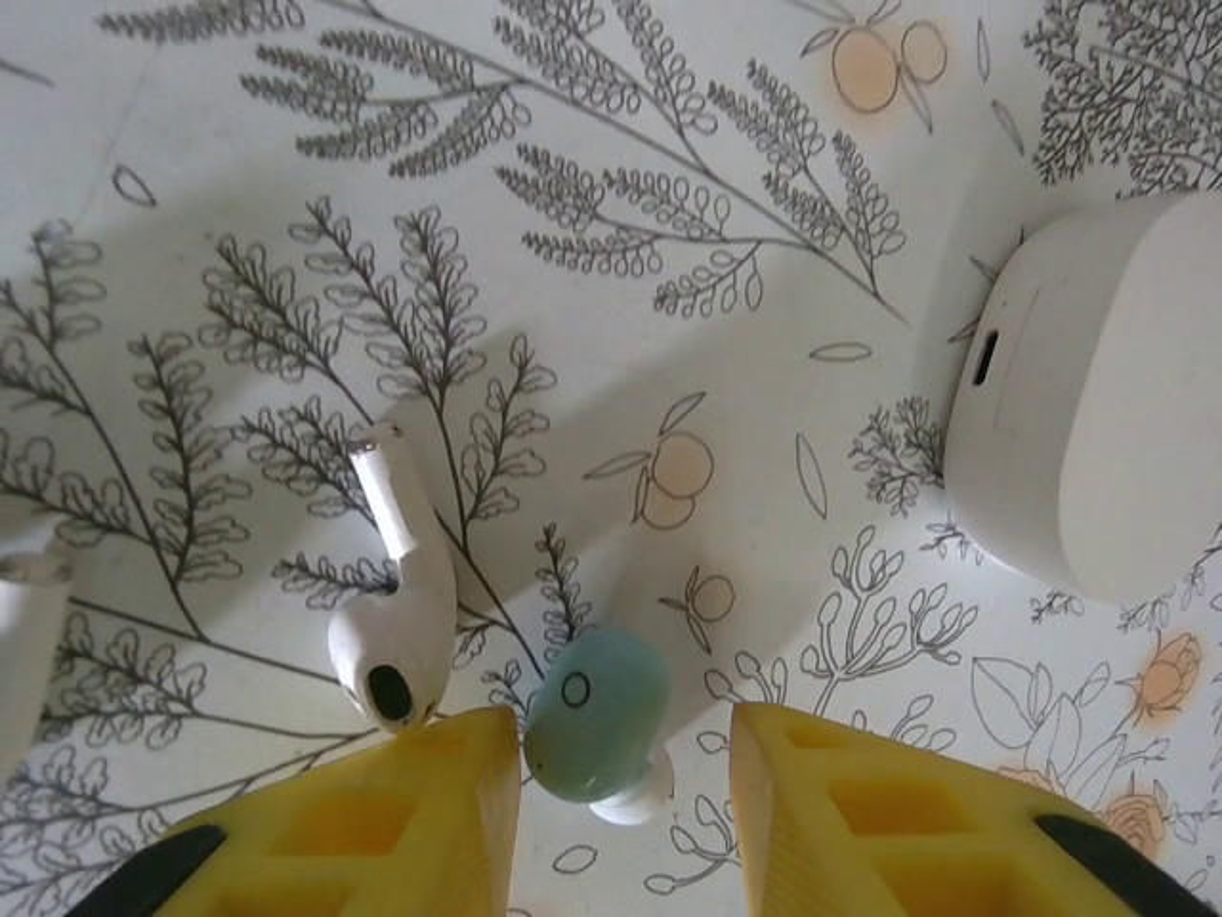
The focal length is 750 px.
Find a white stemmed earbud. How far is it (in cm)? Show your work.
Position in the image: (392, 621)
Endpoints: (386, 728), (405, 442)
Size in pixels = √((405 − 386)² + (728 − 442)²) = 287 px
Physical size ≈ 3.2 cm
Distance = focal length × physical size ÷ size in pixels = 750 × 3.2 ÷ 287 = 8.4 cm
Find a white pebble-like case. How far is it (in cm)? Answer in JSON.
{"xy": [1098, 411], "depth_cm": 9.7}
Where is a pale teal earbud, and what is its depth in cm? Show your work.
Position in the image: (596, 711)
Endpoints: (525, 730), (660, 724)
Size in pixels = √((660 − 525)² + (730 − 724)²) = 135 px
Physical size ≈ 1.7 cm
Distance = focal length × physical size ÷ size in pixels = 750 × 1.7 ÷ 135 = 9.4 cm
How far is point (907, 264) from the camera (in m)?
0.11
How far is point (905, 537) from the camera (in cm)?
12.0
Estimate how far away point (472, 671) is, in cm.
9.4
